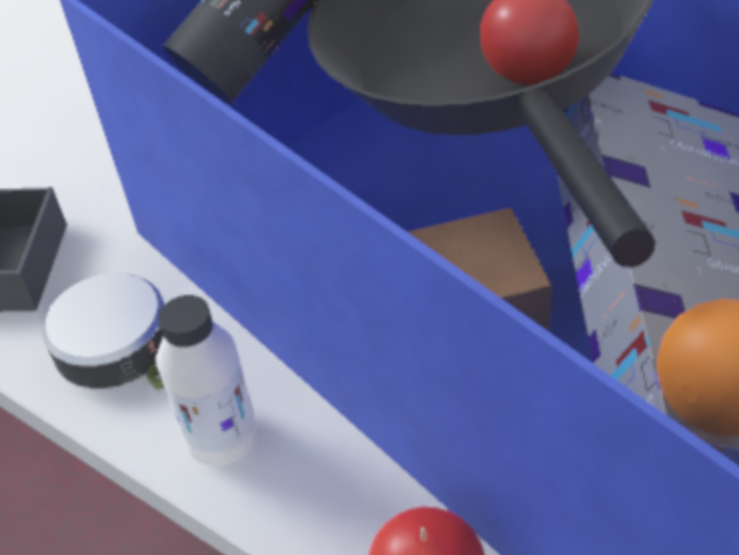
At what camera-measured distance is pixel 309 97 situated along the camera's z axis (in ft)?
2.98

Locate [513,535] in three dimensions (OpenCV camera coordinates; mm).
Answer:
(81, 145, 609)

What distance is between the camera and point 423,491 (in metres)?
0.68

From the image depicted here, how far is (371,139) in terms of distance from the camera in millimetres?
914

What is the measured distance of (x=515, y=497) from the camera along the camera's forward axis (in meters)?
0.58

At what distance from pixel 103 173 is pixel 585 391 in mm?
573

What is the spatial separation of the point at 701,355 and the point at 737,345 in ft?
0.06

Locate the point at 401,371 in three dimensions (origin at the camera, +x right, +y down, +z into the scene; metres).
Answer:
(0.018, 0.053, 0.605)

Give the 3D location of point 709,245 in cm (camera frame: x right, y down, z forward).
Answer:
(20.3, -1.9, 63.5)

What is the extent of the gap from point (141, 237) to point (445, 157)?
255 millimetres

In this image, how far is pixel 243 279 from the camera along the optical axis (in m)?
0.73

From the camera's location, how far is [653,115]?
70.6 cm

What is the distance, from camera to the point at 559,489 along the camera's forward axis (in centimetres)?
53.4

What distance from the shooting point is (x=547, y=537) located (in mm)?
576

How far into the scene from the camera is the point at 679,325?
511 millimetres
